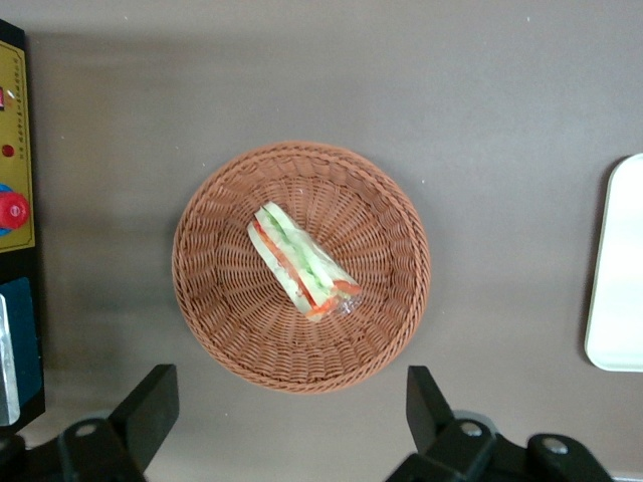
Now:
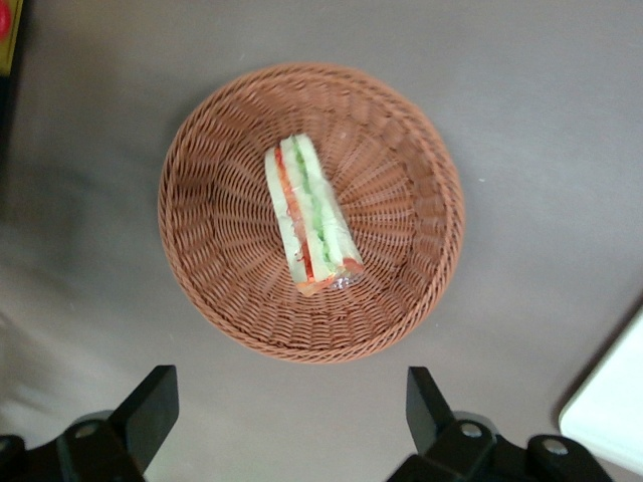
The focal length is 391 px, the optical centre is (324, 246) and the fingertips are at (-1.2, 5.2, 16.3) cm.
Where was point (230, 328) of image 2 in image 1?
[271, 382]
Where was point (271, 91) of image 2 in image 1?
[233, 181]
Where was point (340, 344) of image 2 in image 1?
[367, 359]
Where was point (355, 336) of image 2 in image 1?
[376, 348]
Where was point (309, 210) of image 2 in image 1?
[293, 256]
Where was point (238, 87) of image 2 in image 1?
[208, 187]
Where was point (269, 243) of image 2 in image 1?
[277, 298]
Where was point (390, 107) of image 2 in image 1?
[325, 157]
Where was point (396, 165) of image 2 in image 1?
[351, 197]
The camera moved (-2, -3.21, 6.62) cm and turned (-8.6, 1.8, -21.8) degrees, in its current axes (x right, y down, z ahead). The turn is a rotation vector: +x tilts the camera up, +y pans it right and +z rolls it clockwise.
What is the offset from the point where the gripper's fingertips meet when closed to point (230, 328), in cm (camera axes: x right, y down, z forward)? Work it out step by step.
In image 1: (271, 382)
Lens distortion: small
Without the rotation = (271, 382) rotated by (8.6, -1.8, 21.8) degrees = (226, 291)
Disparity in y = 291 - 328 = -37 px
Pixels from centre = 291 - 246 = 45 px
Depth = (focal length · move down - pixels from centre · move ahead) / disparity = (391 · (-3.21) - 45 · 6.62) / (-37) = (-1255.11 - 297.9) / (-37) = -1553.01 / (-37) = 42.0 cm
Right of the camera ≈ -10.1 cm
Down from the camera ≈ 9.0 cm
From the fingertips = (right, down, depth) - fingertips = (-10.1, 9.0, 42.0) - (-1.2, 5.2, 16.3) = (-8.9, 3.8, 25.7) cm
If I closed now, would that point be between the fingertips? no
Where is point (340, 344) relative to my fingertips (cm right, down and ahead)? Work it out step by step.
In image 1: (367, 359)
Lens distortion: small
Without the rotation = (367, 359) rotated by (8.6, -1.8, 21.8) degrees = (321, 304)
Disparity in y = 304 - 344 = -40 px
Pixels from centre = 304 - 246 = 58 px
Depth = (focal length · move down - pixels from centre · move ahead) / disparity = (391 · (-3.21) - 58 · 6.62) / (-40) = (-1255.11 - 383.96) / (-40) = -1639.07 / (-40) = 41.0 cm
Right of the camera = (x - centre x) · depth / focal length = (340 - 324) · 41.0 / 391 = 1.7 cm
Down from the camera = (y - centre y) · depth / focal length = (344 - 246) · 41.0 / 391 = 10.3 cm
From the fingertips = (right, down, depth) - fingertips = (1.7, 10.3, 41.0) - (-1.2, 5.2, 16.3) = (2.9, 5.1, 24.7) cm
If I closed now, would that point be between the fingertips? no
